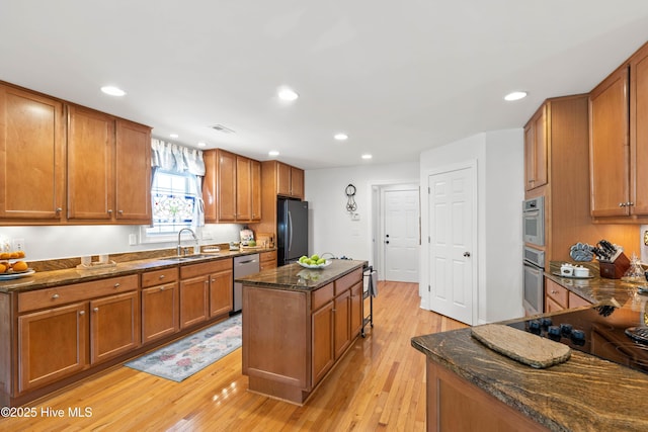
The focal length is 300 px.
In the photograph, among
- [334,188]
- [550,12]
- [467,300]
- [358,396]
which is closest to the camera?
[550,12]

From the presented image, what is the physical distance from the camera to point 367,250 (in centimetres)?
558

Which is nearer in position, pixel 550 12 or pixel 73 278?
pixel 550 12

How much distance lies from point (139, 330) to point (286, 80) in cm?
261

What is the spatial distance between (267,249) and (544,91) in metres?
3.86

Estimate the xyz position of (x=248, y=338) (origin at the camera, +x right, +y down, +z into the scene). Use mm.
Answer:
(-574, 933, 2264)

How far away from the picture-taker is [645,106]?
5.86 feet

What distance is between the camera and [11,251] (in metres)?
2.48

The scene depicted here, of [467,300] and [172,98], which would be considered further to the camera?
[467,300]

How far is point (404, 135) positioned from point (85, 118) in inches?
129

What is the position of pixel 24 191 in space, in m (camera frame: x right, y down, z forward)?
(-2.33, -0.19, 2.32)

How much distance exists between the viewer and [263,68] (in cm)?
200

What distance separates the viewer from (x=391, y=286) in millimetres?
5633

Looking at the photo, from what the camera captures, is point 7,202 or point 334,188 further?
point 334,188

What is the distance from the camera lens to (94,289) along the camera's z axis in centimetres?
245

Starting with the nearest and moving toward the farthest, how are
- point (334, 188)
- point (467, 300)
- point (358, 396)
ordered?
point (358, 396) < point (467, 300) < point (334, 188)

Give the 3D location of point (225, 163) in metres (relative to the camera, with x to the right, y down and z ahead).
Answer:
(-1.47, -0.78, 4.43)

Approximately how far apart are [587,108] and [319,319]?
2.78 m

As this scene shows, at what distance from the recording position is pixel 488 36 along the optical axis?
5.46 feet

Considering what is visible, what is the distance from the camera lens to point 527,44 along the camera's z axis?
173 cm

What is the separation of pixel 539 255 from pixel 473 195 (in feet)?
3.52

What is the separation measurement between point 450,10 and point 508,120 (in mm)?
2062

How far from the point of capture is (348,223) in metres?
5.74
